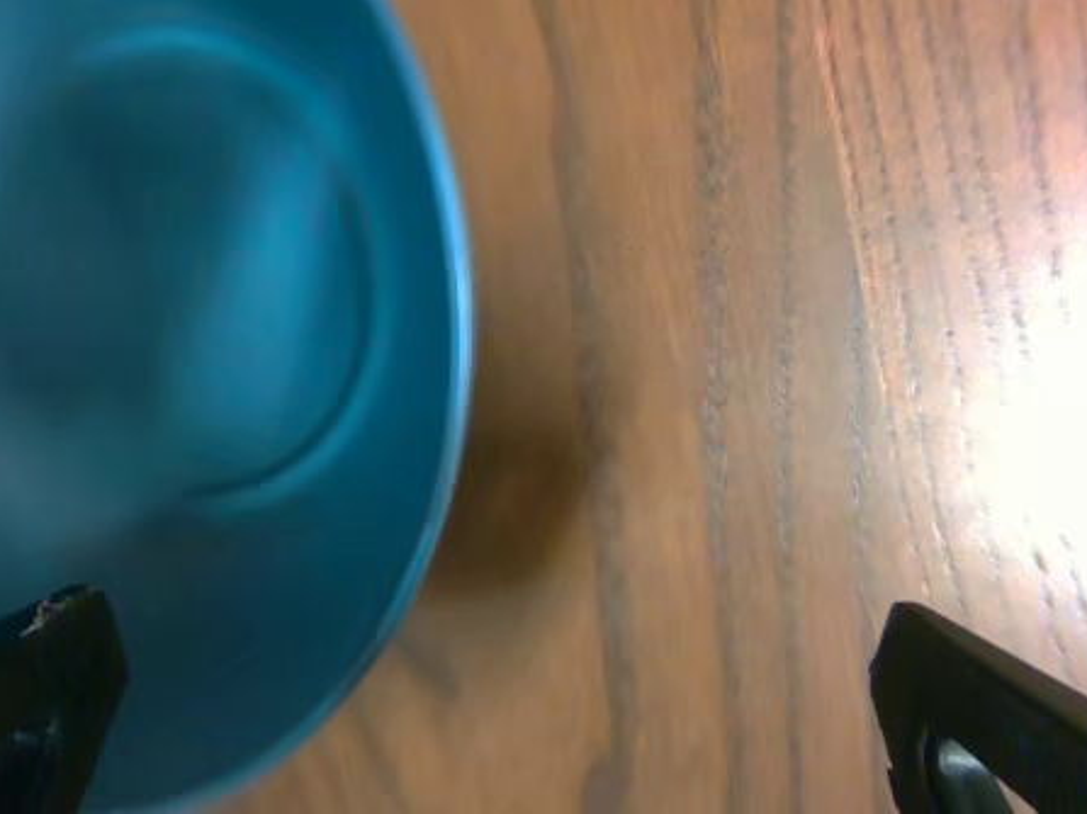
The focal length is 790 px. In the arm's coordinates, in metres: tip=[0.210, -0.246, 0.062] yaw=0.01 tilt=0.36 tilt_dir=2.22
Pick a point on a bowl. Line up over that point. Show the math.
Bowl: at (96, 270)
Going straight down, the gripper lands at: (564, 494)
Error right in the picture ≈ -0.106 m
Error up in the picture ≈ 0.046 m
Picture right, in the arm's axes = (cos(yaw), sin(yaw)) = (cos(0.01), sin(0.01)) = (1.000, 0.010)
Picture up, in the arm's axes = (-sin(yaw), cos(yaw)) = (-0.010, 1.000)
Move = error right × picture right + error up × picture up = -0.106 × (1.000, 0.010) + 0.046 × (-0.010, 1.000) = (-0.106, 0.045) m
Target = tip + move = (0.210, -0.246) + (-0.106, 0.045) = (0.104, -0.201) m
Distance to move = √((-0.106)² + 0.045²) = 0.115 m
Lined up to begin with (within 0.02 m)? 0.115 ≥ 0.02, so no
